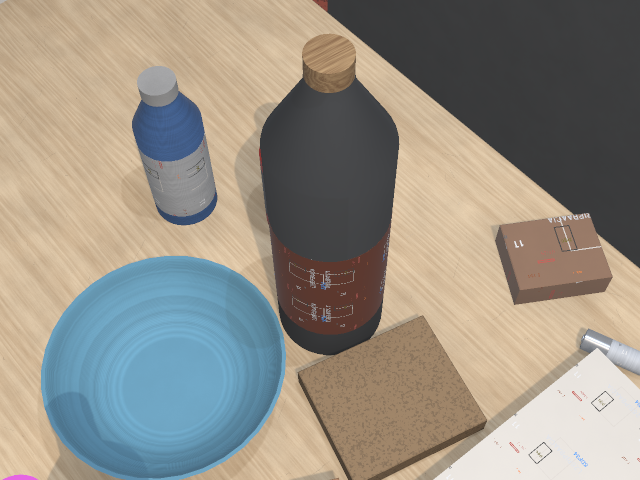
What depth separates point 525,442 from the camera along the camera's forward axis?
2.180 feet

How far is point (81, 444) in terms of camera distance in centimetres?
66.0

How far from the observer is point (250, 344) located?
0.721m

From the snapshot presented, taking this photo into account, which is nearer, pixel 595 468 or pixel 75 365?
pixel 595 468

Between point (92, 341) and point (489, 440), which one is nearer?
point (489, 440)

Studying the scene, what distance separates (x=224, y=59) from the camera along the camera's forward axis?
2.975 ft

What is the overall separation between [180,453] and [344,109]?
0.318 meters

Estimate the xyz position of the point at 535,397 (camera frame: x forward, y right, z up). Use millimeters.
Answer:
(683, 166, -122)

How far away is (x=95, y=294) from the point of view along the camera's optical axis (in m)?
0.719

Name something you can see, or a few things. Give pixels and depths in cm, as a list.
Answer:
- box [552, 258]: 74.7 cm

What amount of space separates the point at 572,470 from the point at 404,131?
14.06 inches

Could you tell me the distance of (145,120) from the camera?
69.7cm

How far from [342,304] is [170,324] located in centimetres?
16.8

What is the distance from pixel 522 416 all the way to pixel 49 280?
416 mm

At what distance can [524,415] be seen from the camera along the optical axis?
2.216ft

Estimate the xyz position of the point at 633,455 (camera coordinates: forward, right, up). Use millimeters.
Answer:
(658, 233, -160)

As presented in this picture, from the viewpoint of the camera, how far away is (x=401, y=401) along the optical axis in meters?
0.690

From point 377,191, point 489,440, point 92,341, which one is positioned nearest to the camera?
point 377,191
